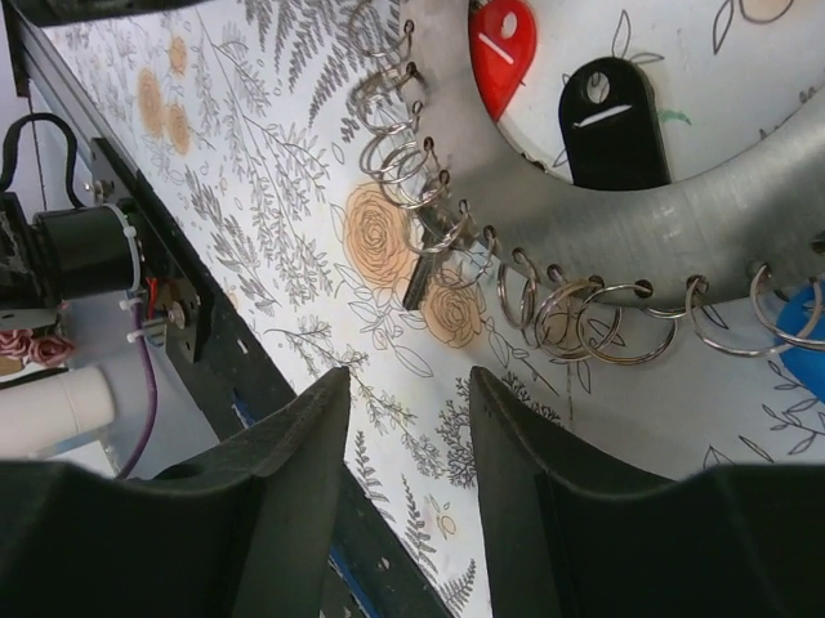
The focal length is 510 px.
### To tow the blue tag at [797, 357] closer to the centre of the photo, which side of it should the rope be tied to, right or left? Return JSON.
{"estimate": "left"}

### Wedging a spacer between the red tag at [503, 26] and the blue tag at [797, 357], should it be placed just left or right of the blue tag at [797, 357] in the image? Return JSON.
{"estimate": "left"}

